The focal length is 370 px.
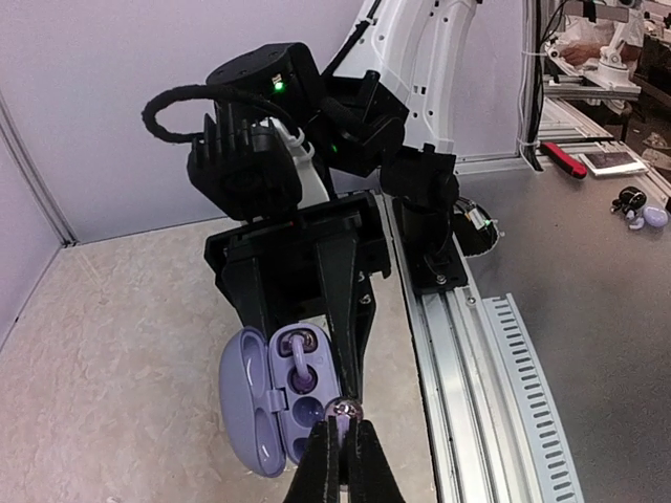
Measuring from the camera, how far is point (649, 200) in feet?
1.590

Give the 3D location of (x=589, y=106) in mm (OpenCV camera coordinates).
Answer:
(778, -448, 893)

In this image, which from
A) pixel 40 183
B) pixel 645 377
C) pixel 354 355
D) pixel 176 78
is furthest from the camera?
pixel 40 183

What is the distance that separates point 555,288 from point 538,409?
166 millimetres

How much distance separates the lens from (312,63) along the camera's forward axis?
23.0cm

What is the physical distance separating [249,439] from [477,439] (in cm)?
26.3

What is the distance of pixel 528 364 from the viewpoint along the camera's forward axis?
34.0 centimetres

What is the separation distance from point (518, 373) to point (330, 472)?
1.096 ft

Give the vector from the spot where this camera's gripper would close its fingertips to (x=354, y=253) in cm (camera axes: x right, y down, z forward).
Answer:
(0.7, -5.0, 8.0)

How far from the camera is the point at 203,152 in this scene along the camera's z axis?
0.126m

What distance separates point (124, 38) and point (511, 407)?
754 millimetres

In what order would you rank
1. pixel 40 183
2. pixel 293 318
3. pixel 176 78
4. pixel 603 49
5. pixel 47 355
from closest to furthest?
1. pixel 293 318
2. pixel 47 355
3. pixel 176 78
4. pixel 40 183
5. pixel 603 49

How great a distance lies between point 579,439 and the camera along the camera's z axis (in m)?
0.267

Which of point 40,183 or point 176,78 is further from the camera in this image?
point 40,183

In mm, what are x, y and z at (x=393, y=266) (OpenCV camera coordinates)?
(75, 19, 486)

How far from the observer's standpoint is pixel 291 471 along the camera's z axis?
301mm

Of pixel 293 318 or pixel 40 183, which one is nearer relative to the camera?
pixel 293 318

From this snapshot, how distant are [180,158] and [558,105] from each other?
0.936 metres

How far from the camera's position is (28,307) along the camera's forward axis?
542 mm

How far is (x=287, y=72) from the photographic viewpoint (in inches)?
8.43

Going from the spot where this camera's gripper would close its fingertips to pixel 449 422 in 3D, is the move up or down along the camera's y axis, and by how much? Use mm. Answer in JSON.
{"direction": "down", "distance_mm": 112}

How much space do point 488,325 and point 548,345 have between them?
0.244ft

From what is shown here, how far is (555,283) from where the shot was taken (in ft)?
1.347

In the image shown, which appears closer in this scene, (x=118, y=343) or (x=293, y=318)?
(x=293, y=318)

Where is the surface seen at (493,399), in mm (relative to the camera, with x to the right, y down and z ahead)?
(153, 144, 320)

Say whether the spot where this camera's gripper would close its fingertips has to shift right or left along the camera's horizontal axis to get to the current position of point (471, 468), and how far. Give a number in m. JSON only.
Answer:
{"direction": "right", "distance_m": 0.119}

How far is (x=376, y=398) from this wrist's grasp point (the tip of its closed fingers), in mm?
275
